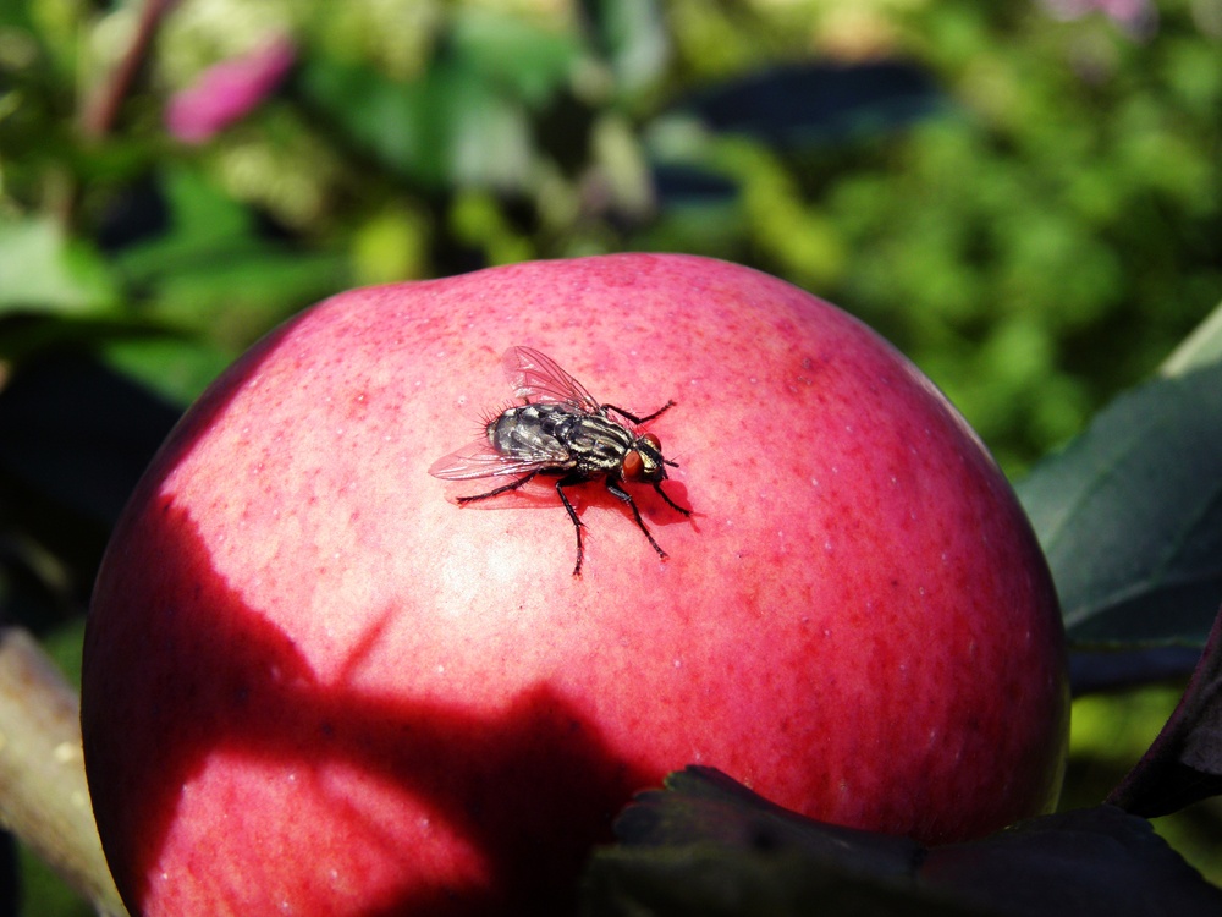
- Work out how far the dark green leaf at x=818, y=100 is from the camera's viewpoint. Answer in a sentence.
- In camera coordinates, the dark green leaf at x=818, y=100 has a depth of 45.1 cm.
